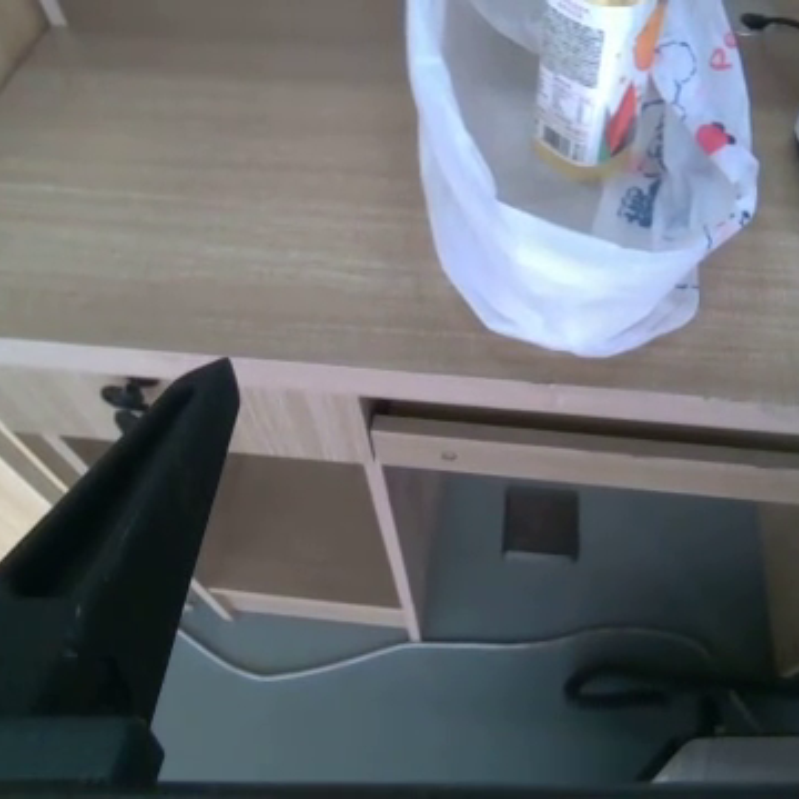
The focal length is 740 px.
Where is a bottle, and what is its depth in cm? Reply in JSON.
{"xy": [600, 32], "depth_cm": 41.4}
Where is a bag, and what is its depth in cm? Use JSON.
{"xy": [571, 256], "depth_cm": 34.6}
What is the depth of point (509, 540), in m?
1.126
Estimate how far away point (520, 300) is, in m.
0.376
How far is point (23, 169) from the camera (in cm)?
51.9
